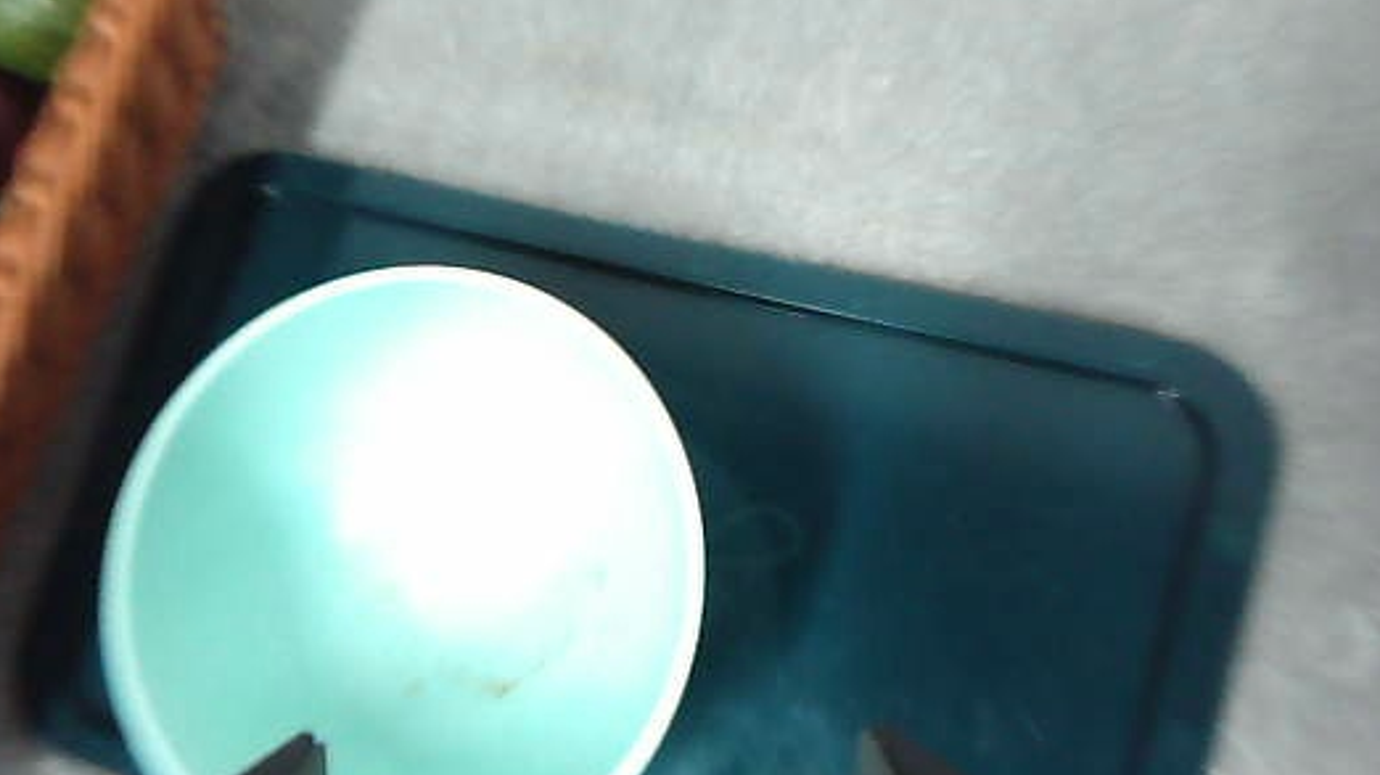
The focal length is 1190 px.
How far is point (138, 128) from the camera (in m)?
0.291
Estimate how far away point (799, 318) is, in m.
0.275
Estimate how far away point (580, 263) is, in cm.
29.1
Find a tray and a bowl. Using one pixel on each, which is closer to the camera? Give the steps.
Tray: pixel (984, 511), depth ≈ 25.8 cm
Bowl: pixel (403, 532), depth ≈ 28.8 cm
Comparison: 25.8 < 28.8
Closer: tray
